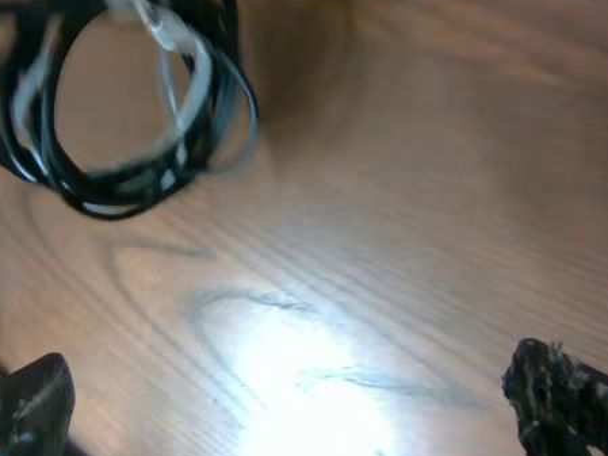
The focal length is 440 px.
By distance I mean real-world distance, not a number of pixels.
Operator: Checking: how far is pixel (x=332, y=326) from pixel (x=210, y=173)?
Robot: 140 mm
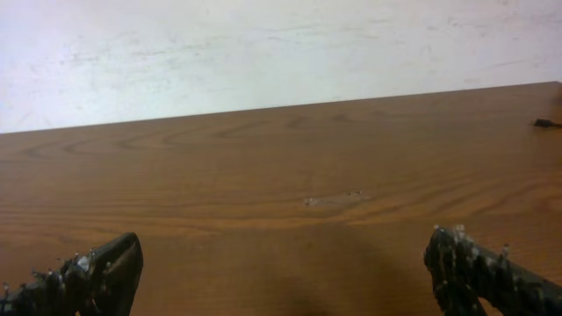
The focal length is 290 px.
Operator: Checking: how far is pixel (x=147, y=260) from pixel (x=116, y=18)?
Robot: 455 mm
